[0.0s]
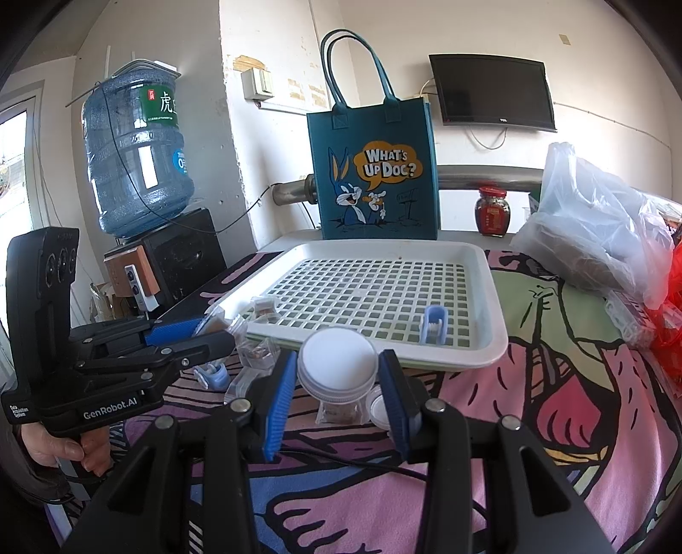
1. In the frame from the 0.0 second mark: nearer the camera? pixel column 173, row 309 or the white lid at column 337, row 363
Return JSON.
{"result": "white lid at column 337, row 363"}
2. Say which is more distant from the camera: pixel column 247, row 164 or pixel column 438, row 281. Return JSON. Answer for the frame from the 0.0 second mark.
{"result": "pixel column 247, row 164"}
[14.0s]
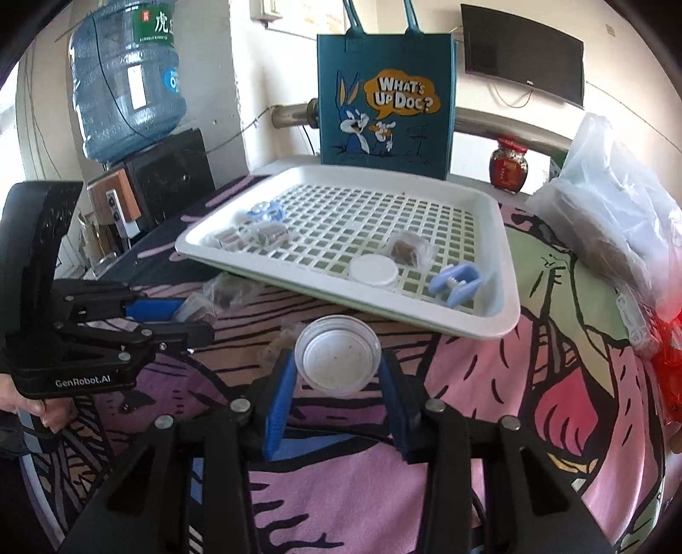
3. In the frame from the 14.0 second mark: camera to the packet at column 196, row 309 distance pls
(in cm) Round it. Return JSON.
{"result_cm": 16}
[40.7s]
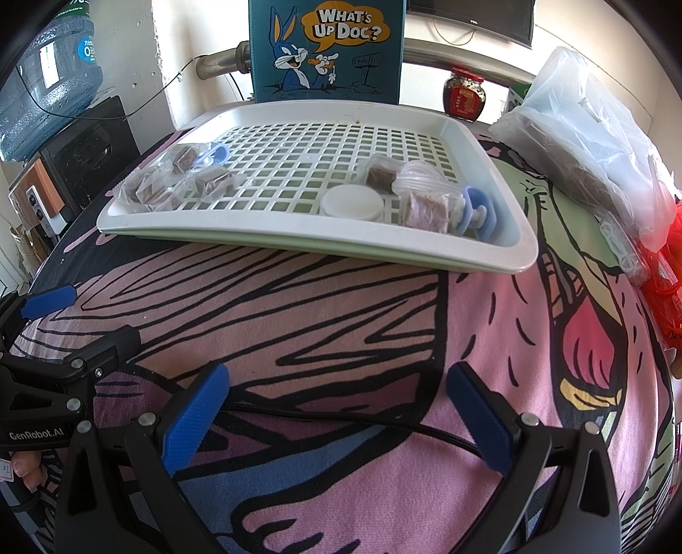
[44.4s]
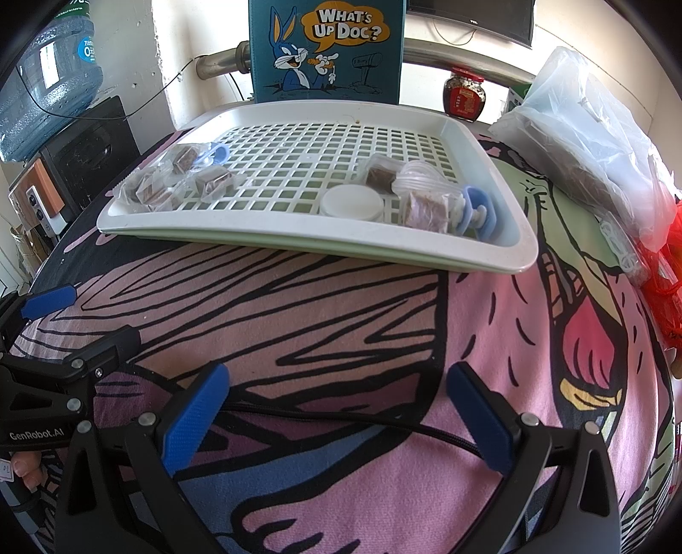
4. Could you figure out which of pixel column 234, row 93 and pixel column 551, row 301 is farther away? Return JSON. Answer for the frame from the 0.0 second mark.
{"result": "pixel column 234, row 93"}
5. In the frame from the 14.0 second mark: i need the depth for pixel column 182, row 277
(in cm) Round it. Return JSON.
{"result_cm": 25}
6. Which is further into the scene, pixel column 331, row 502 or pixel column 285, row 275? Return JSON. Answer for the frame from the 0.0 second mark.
{"result": "pixel column 285, row 275"}
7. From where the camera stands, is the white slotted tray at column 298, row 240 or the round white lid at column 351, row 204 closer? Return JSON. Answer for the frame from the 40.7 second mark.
{"result": "white slotted tray"}
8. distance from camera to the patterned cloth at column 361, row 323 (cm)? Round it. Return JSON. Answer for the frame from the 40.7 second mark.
{"result_cm": 13}
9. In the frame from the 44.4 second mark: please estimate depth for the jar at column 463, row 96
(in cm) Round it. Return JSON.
{"result_cm": 34}
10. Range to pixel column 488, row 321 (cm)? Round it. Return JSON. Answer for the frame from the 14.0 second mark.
{"result_cm": 14}
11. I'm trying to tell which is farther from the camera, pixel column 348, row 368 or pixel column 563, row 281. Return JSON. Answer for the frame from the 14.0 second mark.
{"result": "pixel column 563, row 281"}
